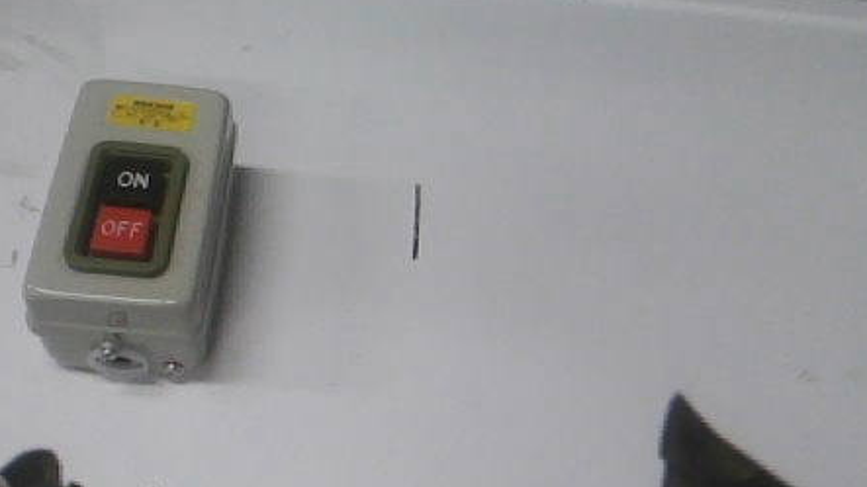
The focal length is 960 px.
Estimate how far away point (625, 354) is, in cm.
36.4
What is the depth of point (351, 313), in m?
0.366
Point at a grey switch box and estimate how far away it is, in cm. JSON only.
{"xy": [124, 272], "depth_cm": 30.7}
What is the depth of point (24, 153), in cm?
39.7
